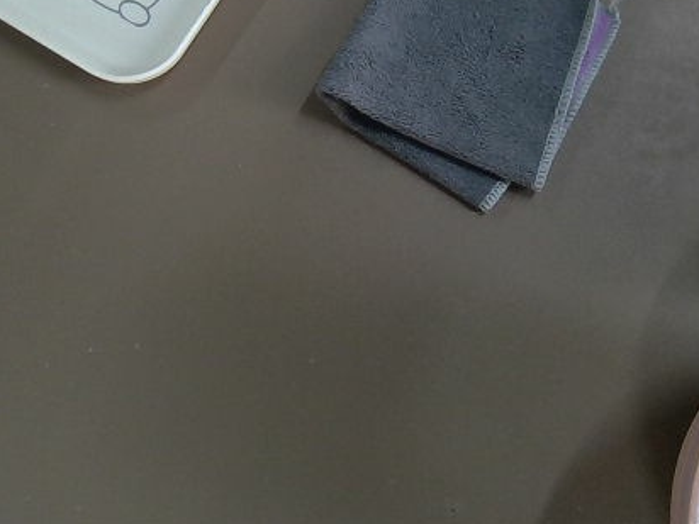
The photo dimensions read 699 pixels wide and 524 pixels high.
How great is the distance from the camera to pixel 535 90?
0.405m

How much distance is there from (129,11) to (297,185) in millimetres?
133

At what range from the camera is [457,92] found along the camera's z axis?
1.340 ft

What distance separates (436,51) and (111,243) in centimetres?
19.8

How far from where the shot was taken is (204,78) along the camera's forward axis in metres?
0.422

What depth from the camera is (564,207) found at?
408mm

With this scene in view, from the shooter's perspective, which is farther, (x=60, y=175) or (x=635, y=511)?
(x=60, y=175)

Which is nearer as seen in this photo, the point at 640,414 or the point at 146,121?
the point at 640,414

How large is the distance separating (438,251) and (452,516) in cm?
13.2

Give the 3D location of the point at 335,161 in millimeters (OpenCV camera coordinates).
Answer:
(-8, -53, 414)

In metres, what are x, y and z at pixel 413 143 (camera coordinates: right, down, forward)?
(0.034, -0.063, 0.410)

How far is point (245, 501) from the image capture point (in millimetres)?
395

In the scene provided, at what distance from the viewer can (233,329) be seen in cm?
40.6

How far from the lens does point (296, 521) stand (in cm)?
39.3

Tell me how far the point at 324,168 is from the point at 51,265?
0.488 ft

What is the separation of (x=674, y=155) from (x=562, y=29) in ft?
0.295

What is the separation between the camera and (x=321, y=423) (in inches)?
15.69

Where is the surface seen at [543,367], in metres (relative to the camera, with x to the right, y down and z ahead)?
(0.099, 0.054, 0.398)

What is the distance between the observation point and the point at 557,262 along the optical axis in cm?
40.4

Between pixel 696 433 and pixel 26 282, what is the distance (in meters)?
0.329

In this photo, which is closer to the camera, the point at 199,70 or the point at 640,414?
the point at 640,414
